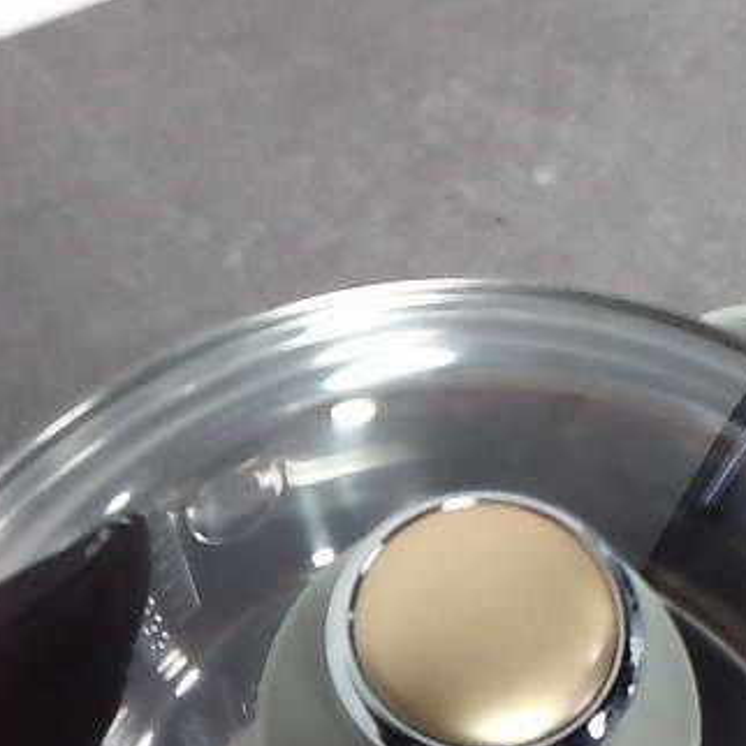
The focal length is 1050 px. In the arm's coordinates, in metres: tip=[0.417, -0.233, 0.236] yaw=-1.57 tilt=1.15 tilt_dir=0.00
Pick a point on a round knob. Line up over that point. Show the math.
Round knob: pixel (483, 638)
Going straight down, the gripper lands at: (481, 654)
Offset right in the image ≈ 0.000 m
Offset up in the image ≈ 0.003 m
Image right, in the arm's axes = (cos(yaw), sin(yaw)) = (cos(-1.57), sin(-1.57)) = (0.001, -1.000)
Image up, in the arm's axes = (-sin(yaw), cos(yaw)) = (1.000, 0.001)
Move = offset right * image right + offset up * image up = 0.000 * (0.001, -1.000) + 0.003 * (1.000, 0.001) = (0.003, 0.000) m
New position = tip + move = (0.417, -0.233) + (0.003, 0.000) = (0.420, -0.233) m
Length of the move = sqrt(0.003^2 + 0.000^2) = 0.003 m
Lined up before moving (within 0.02 m)? 0.003 < 0.02, so yes
